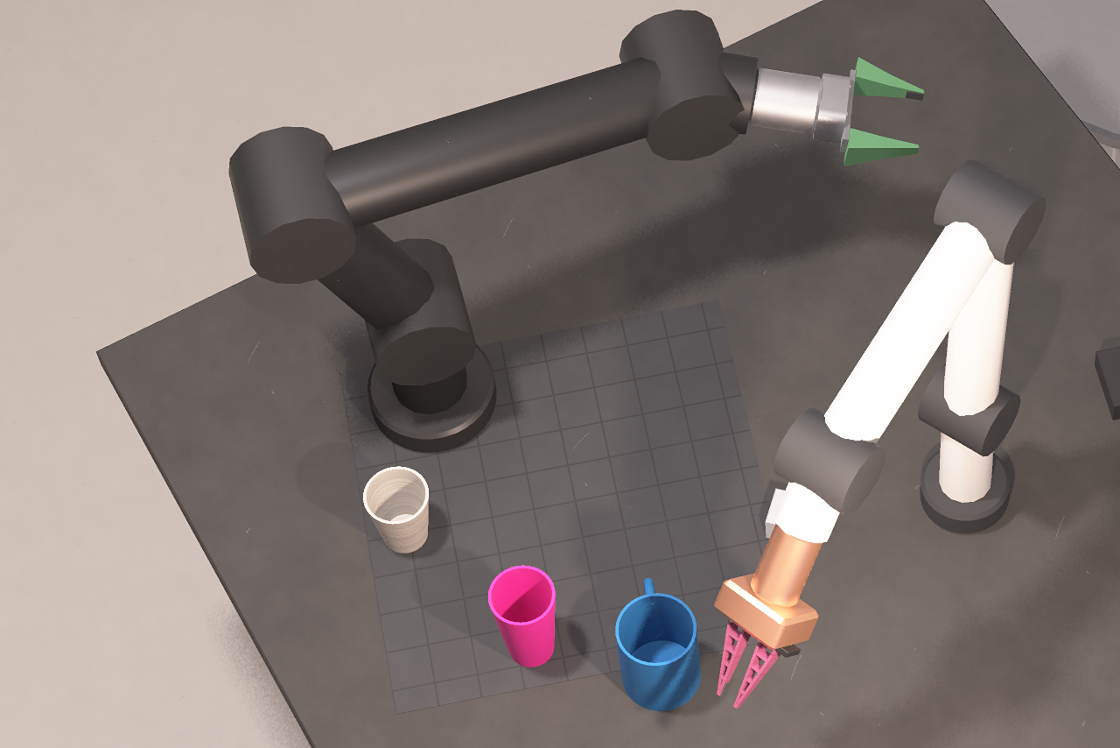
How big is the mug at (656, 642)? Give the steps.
Actual span ≈ 13.3 cm
Edge pixels: (650, 578), (664, 710)
Apparent span = sqrt((664 - 650)^2 + (710 - 578)^2) = 133 px
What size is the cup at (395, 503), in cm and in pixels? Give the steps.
Actual span ≈ 8.8 cm
Edge pixels: (395, 467), (395, 551)
Apparent span = 551 - 467 = 84 px
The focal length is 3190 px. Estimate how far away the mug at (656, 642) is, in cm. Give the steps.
Distance = focal length * actual span / apparent span = 3190 * 13.3 / 133 = 319.0 cm
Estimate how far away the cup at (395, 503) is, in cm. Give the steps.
Distance = focal length * actual span / apparent span = 3190 * 8.8 / 84 = 334.2 cm
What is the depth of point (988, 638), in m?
3.210
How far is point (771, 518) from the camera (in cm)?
326.1
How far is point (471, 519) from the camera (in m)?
3.331
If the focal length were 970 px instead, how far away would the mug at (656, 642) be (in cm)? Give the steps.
Distance = focal length * actual span / apparent span = 970 * 13.3 / 133 = 97.0 cm
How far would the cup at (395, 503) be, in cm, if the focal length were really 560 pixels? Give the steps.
Distance = focal length * actual span / apparent span = 560 * 8.8 / 84 = 58.7 cm
